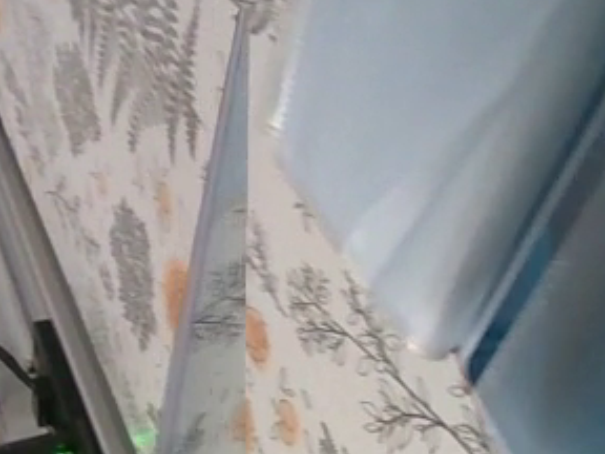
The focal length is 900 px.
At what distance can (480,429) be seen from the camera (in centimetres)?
16.8

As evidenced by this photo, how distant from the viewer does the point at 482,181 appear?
0.131 metres

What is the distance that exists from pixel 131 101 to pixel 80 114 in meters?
0.074

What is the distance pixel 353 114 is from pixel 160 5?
5.66 inches

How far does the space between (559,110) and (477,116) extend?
16 millimetres

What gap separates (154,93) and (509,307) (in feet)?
0.635

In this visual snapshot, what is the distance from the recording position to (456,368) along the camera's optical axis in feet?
0.567

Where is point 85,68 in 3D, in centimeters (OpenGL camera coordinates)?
(-9.1, 6.6, -37.1)

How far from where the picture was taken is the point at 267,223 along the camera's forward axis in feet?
0.773

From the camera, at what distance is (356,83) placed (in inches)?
6.12

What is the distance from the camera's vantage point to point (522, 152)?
0.404 ft

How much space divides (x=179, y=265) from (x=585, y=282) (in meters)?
0.207

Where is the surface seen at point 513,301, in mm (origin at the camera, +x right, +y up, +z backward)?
(29, -11, -129)

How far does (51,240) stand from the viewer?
49.3 centimetres

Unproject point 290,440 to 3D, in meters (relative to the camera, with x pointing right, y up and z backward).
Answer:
(-0.004, -0.059, -0.246)

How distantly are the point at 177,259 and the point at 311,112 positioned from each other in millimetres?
147

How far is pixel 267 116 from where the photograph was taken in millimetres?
225

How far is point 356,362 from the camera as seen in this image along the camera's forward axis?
0.207m
